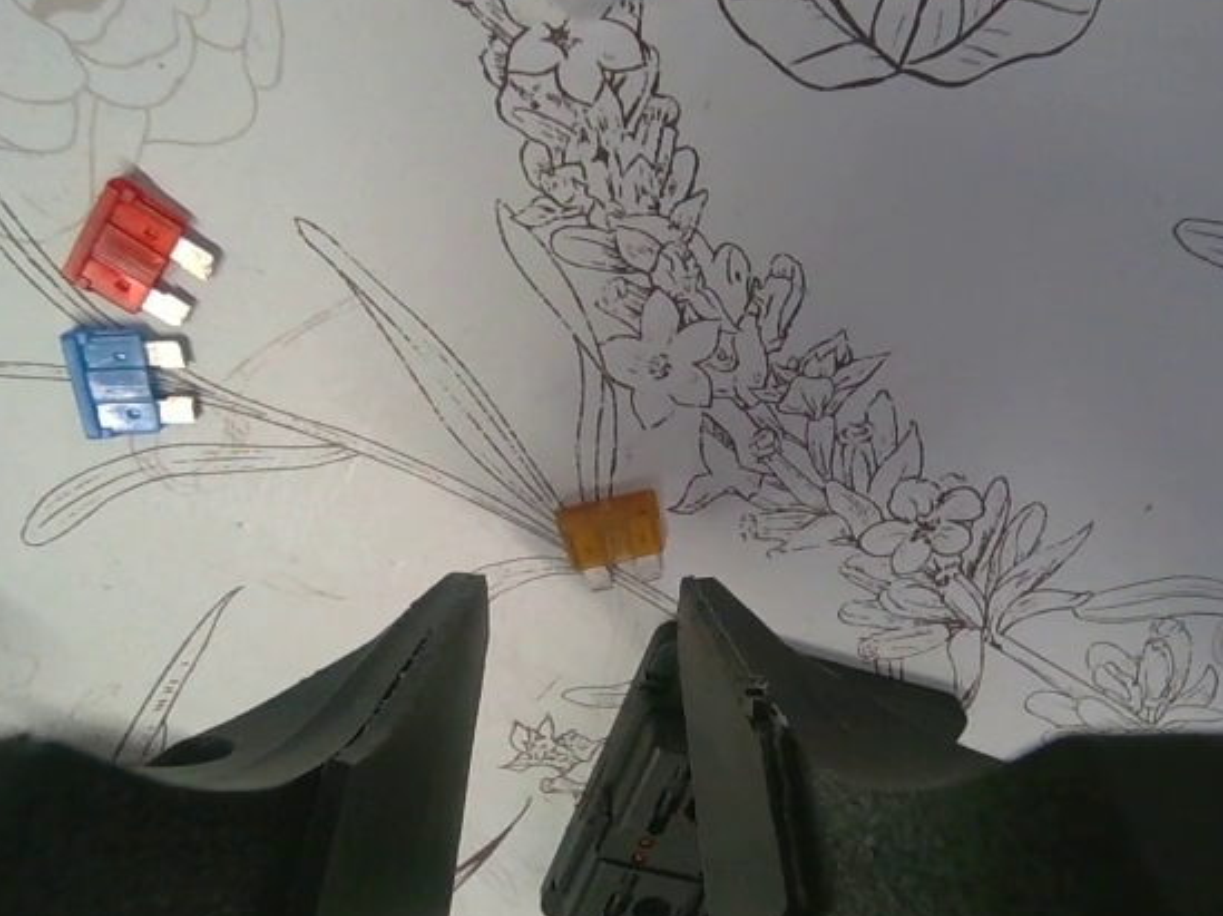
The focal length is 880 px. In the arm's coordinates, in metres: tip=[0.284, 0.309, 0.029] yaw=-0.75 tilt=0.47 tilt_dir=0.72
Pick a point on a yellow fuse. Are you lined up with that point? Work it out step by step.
Yellow fuse: pixel (611, 533)
Where the gripper would land: (560, 543)
Offset right in the picture ≈ 0.010 m
Offset up in the picture ≈ 0.002 m
Picture right, in the arm's axes = (cos(yaw), sin(yaw)) = (cos(-0.75), sin(-0.75)) = (0.732, -0.682)
Picture up, in the arm's axes = (-sin(yaw), cos(yaw)) = (0.682, 0.732)
Move = offset right × picture right + offset up × picture up = 0.010 × (0.732, -0.682) + 0.002 × (0.682, 0.732) = (0.009, -0.005) m
New position = tip + move = (0.284, 0.309) + (0.009, -0.005) = (0.293, 0.304) m
Length of the move = √(0.009² + (-0.005)²) = 0.010 m
Lined up (within 0.02 m)? 0.010 < 0.02, so yes
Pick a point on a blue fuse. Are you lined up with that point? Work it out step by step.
Blue fuse: pixel (110, 359)
Where the gripper would land: (560, 543)
Offset right in the picture ≈ -0.075 m
Offset up in the picture ≈ 0.038 m
Picture right, in the arm's axes = (cos(yaw), sin(yaw)) = (cos(-0.75), sin(-0.75)) = (0.732, -0.682)
Picture up, in the arm's axes = (-sin(yaw), cos(yaw)) = (0.682, 0.732)
Move = offset right × picture right + offset up × picture up = -0.075 × (0.732, -0.682) + 0.038 × (0.682, 0.732) = (-0.029, 0.079) m
New position = tip + move = (0.284, 0.309) + (-0.029, 0.079) = (0.255, 0.388) m
Length of the move = √((-0.029)² + 0.079²) = 0.084 m
Lined up (within 0.02 m)? 0.084 ≥ 0.02, so no
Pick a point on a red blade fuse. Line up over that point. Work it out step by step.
Red blade fuse: pixel (134, 232)
Where the gripper would land: (560, 543)
Offset right in the picture ≈ -0.067 m
Offset up in the picture ≈ 0.058 m
Picture right, in the arm's axes = (cos(yaw), sin(yaw)) = (cos(-0.75), sin(-0.75)) = (0.732, -0.682)
Picture up, in the arm's axes = (-sin(yaw), cos(yaw)) = (0.682, 0.732)
Move = offset right × picture right + offset up × picture up = -0.067 × (0.732, -0.682) + 0.058 × (0.682, 0.732) = (-0.009, 0.088) m
New position = tip + move = (0.284, 0.309) + (-0.009, 0.088) = (0.275, 0.397) m
Length of the move = √((-0.009)² + 0.088²) = 0.088 m
Lined up already (within 0.02 m)? 0.088 ≥ 0.02, so no
